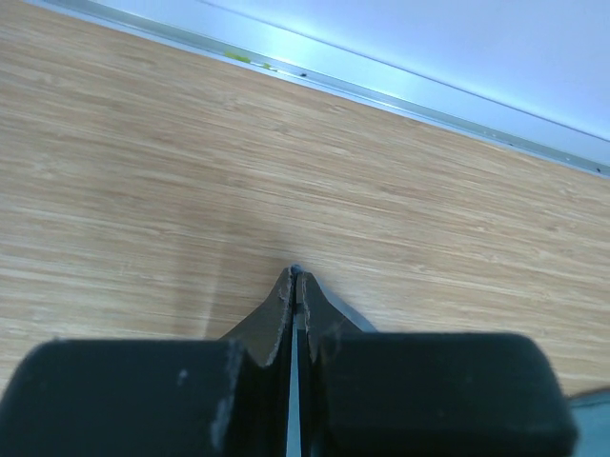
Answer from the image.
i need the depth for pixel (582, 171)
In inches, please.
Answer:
~12.1 inches
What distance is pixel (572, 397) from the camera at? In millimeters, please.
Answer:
~318 millimeters
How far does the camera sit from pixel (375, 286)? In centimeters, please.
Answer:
~26.2 centimeters
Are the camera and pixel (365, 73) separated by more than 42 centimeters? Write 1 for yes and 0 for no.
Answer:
0
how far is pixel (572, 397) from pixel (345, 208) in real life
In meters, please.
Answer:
~0.265 meters
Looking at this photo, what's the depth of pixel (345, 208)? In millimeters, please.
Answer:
~253 millimeters
